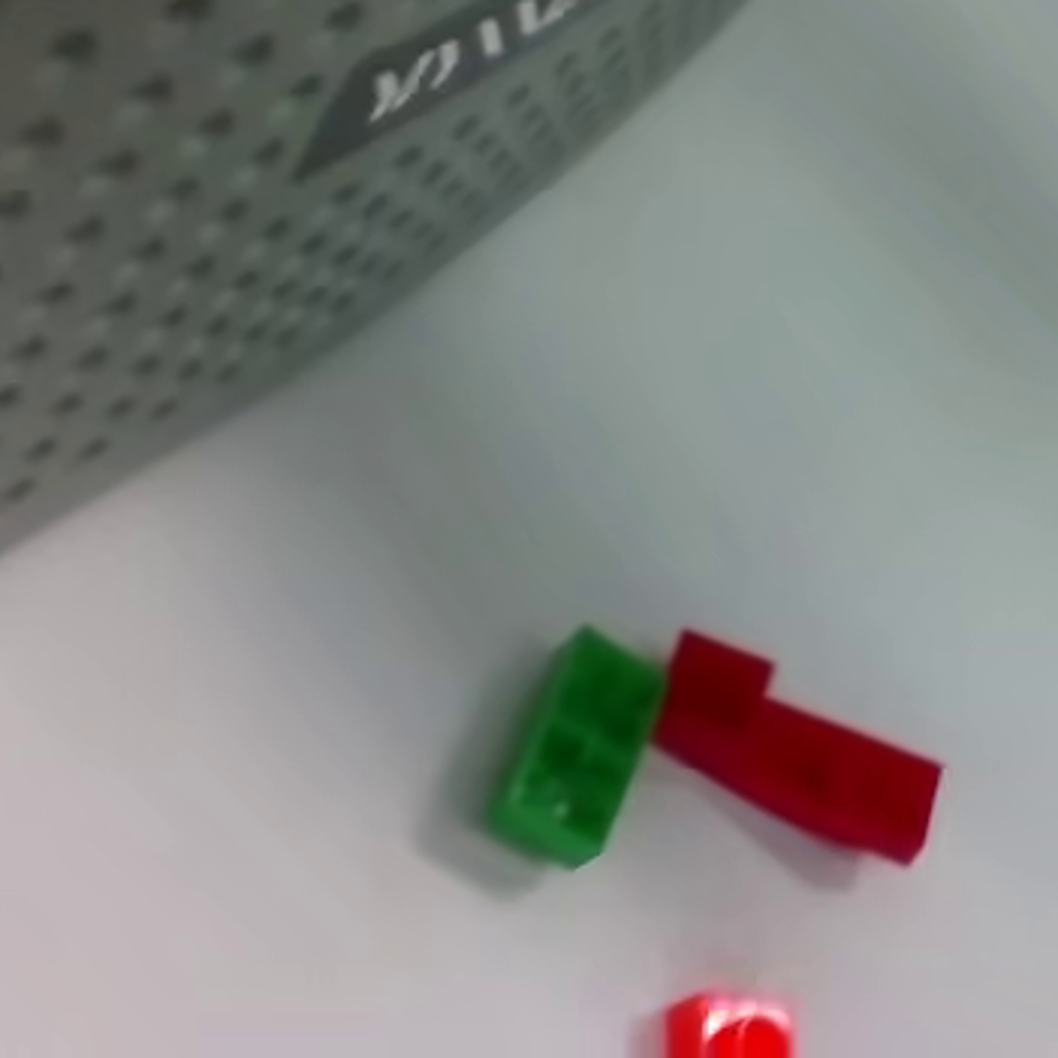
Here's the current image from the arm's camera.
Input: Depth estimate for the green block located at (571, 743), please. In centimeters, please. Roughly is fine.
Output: 26 cm
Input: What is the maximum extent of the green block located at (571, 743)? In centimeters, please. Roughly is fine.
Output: 3 cm
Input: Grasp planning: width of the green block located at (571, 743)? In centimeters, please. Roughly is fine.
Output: 2 cm
